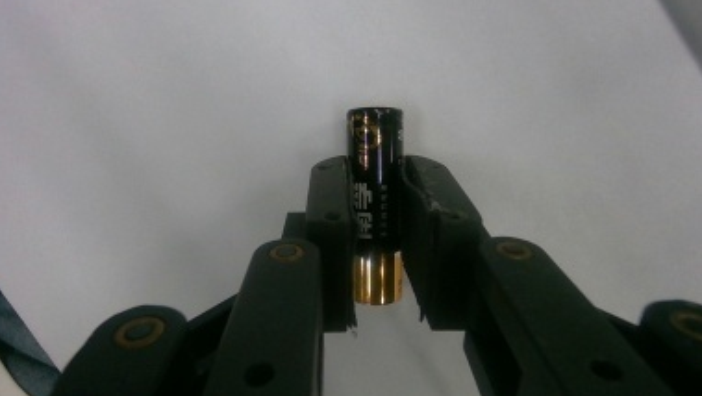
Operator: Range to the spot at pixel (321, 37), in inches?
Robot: 4.2 inches
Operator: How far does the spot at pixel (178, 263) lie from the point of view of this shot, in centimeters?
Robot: 11.6 centimeters
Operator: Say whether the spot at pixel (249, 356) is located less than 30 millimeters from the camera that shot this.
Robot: no
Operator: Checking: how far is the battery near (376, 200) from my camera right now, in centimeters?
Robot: 8.7 centimeters
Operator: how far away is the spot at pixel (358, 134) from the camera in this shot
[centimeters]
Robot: 8.7 centimeters
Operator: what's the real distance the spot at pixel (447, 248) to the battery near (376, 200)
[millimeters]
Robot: 20 millimeters
